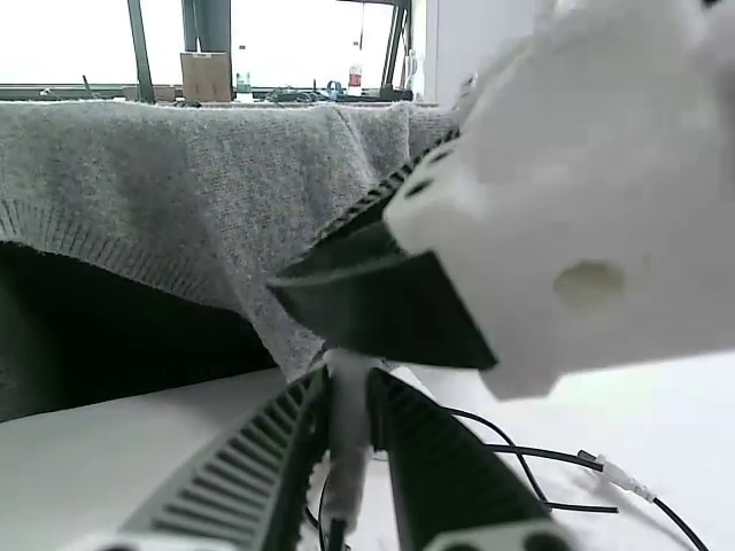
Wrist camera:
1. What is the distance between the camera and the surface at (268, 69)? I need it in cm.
260
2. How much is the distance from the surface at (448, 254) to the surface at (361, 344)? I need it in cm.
3
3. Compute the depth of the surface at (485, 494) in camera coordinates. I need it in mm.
85
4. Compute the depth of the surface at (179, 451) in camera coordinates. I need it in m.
0.35
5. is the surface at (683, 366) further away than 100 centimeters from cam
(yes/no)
No.
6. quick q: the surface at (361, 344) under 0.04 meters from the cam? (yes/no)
No.
